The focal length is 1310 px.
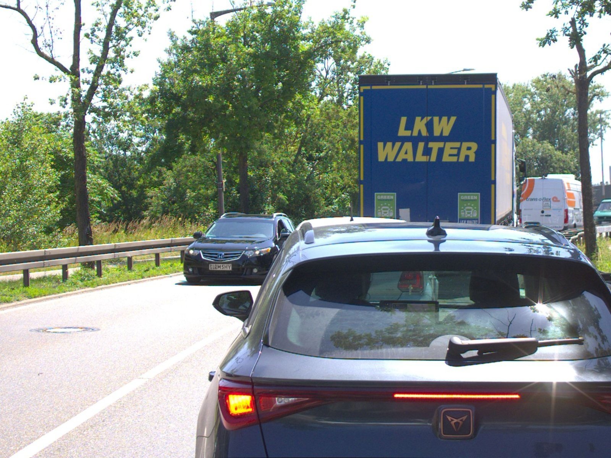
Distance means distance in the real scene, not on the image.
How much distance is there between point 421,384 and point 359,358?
0.67 feet

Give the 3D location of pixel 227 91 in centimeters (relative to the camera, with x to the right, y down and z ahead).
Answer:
(-225, -396, 3779)

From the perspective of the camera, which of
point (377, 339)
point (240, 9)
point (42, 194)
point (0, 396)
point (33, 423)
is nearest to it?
point (377, 339)

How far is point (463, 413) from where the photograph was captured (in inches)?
153

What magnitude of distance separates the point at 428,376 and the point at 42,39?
24448 millimetres

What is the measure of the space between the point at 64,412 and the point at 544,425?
644 centimetres

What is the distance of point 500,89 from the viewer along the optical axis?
23.7m

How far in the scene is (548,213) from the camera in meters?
50.9

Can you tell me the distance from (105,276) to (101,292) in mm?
2413

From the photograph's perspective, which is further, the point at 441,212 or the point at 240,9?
the point at 240,9

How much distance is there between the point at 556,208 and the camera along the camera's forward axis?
167 feet

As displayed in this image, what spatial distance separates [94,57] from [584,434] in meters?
25.5

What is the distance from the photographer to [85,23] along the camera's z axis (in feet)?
93.0

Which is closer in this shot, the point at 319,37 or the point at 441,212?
the point at 441,212

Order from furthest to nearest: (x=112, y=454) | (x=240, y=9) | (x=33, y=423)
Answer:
(x=240, y=9) > (x=33, y=423) > (x=112, y=454)

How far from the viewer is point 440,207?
2410 centimetres

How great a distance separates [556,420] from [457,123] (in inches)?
801

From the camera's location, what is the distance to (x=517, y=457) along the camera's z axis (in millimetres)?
3854

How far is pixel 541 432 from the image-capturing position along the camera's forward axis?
13.1 ft

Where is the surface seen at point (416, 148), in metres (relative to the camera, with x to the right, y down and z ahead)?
(2.05, -1.48, 24.13)

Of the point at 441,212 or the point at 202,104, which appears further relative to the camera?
the point at 202,104

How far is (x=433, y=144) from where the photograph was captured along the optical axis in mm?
24081

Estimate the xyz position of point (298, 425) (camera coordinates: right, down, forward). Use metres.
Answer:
(-0.02, 0.60, 4.01)
